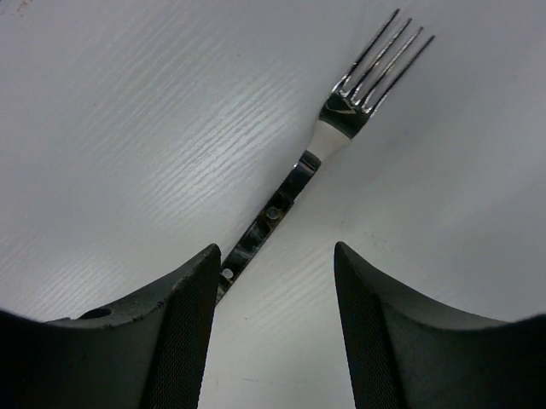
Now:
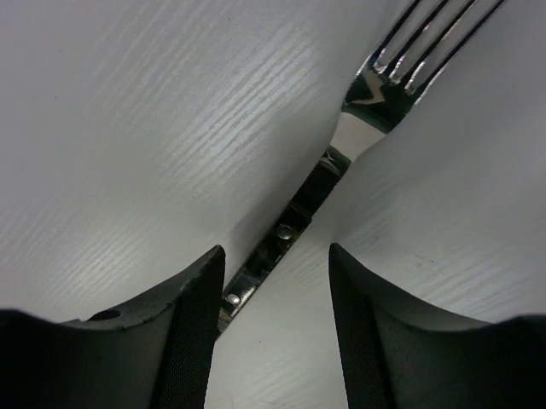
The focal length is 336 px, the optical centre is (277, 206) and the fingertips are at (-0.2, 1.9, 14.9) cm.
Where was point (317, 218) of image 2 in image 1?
[297, 204]
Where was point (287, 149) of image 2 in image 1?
[276, 150]
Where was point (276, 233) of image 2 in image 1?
[266, 214]
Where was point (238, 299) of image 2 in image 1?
[232, 274]
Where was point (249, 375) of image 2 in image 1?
[234, 351]
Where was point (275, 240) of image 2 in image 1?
[265, 220]
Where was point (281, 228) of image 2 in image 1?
[270, 210]
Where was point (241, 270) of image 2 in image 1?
[235, 247]
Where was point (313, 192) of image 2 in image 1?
[295, 182]
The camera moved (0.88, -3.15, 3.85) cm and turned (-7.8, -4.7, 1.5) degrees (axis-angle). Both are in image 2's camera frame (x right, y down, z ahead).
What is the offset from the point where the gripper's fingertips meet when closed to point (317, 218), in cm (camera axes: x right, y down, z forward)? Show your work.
In image 1: (297, 204)
Lens distortion: small
Corrected for the turn = (297, 204) rotated by (7.8, 4.7, -1.5) degrees = (325, 157)
Shift in y = 157 - 218 = -61 px
Pixels from centre = 157 - 206 = -49 px
Depth = (focal length * move down - pixels from centre * move ahead) / shift = (336 * (-3.15) - (-49) * 3.85) / (-61) = (-1058.4 - (-188.65)) / (-61) = -869.75 / (-61) = 14.3 cm
Right of the camera = (x - centre x) * depth / focal length = (317 - 277) * 14.3 / 336 = 1.7 cm
Down from the camera = (y - centre y) * depth / focal length = (218 - 206) * 14.3 / 336 = 0.5 cm
Offset = (right, down, depth) - fingertips = (1.7, 0.5, 14.3) - (-0.2, 1.9, 14.9) = (1.9, -1.4, -0.6) cm
Between the fingers? maybe
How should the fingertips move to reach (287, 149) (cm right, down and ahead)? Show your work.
In image 1: (276, 150)
Lens distortion: small
Corrected for the turn = (276, 150) rotated by (7.8, 4.7, -1.5) degrees = (302, 101)
Shift in y = 101 - 149 = -48 px
Pixels from centre = 101 - 206 = -105 px
Depth = (focal length * move down - pixels from centre * move ahead) / shift = (336 * (-3.15) - (-105) * 3.85) / (-48) = (-1058.4 - (-404.25)) / (-48) = -654.15 / (-48) = 13.6 cm
Right of the camera = (x - centre x) * depth / focal length = (287 - 277) * 13.6 / 336 = 0.4 cm
Down from the camera = (y - centre y) * depth / focal length = (149 - 206) * 13.6 / 336 = -2.3 cm
Offset = (right, down, depth) - fingertips = (0.4, -2.3, 13.6) - (-0.2, 1.9, 14.9) = (0.6, -4.2, -1.3) cm
Between the fingers? no
